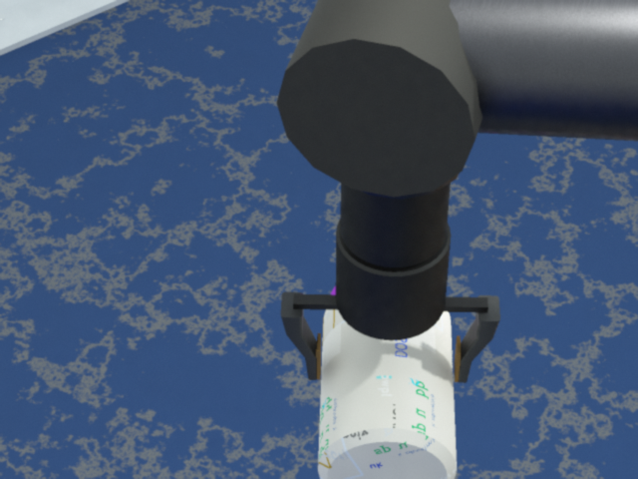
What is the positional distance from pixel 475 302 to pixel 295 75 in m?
0.249

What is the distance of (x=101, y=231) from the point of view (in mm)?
2389

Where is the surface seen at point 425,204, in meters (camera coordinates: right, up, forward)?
(0.060, 0.020, 0.864)

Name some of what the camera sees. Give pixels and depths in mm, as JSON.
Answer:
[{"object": "jar", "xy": [386, 404], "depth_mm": 961}]

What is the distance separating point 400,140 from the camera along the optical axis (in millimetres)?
788

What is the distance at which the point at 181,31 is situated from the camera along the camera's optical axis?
2.731 m

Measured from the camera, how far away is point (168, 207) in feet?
7.953

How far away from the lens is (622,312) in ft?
7.410

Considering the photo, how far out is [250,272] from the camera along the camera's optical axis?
2324 mm

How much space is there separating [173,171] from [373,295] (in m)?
1.597

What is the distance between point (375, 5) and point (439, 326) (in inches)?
12.49

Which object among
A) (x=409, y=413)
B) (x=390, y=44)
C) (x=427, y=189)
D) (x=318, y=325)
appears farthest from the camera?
(x=318, y=325)

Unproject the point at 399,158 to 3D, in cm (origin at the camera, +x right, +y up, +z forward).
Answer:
(4.2, 4.2, 79.7)

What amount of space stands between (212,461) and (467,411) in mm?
359

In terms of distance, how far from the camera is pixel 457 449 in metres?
2.092

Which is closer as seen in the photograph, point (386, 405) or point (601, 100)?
point (601, 100)

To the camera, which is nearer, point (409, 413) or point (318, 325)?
point (409, 413)

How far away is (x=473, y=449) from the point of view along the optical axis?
2091 millimetres
